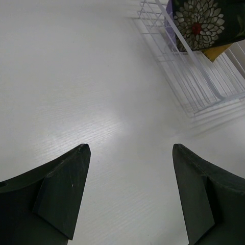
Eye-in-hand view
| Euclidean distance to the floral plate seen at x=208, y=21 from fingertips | 428 mm |
